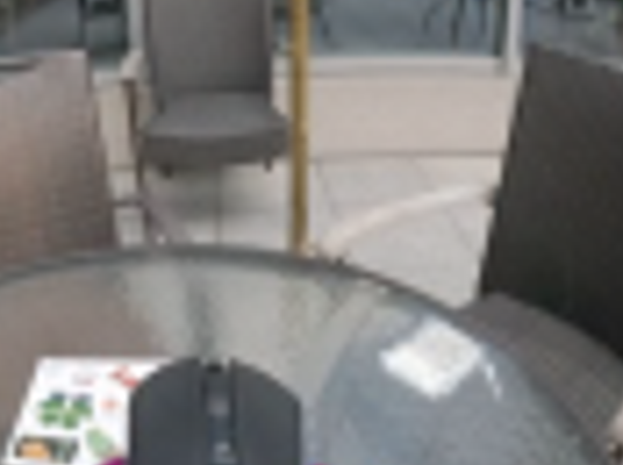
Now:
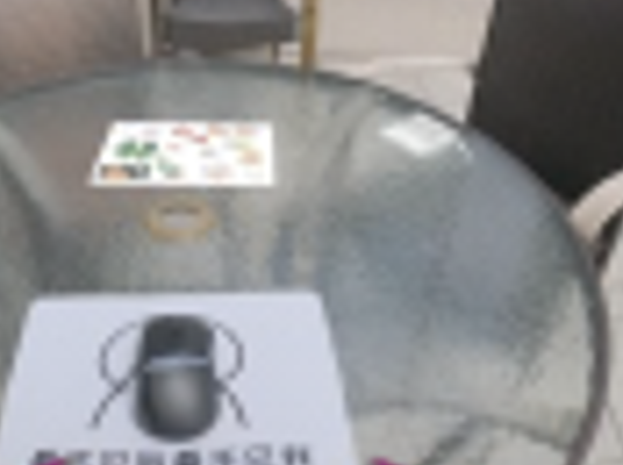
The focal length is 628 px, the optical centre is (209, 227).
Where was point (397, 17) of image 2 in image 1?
[398, 109]
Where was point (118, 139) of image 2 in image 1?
[41, 394]
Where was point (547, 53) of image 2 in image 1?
[577, 177]
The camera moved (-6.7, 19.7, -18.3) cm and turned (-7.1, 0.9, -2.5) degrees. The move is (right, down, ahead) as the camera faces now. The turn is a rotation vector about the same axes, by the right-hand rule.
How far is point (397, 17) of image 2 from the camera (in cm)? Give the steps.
In image 1: (398, 109)
Lens distortion: too large to triangulate
Estimated depth ≈ 303.6 cm
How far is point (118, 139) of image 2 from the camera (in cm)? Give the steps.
In image 1: (41, 394)
Lens distortion: too large to triangulate
Estimated depth ≈ 81.9 cm
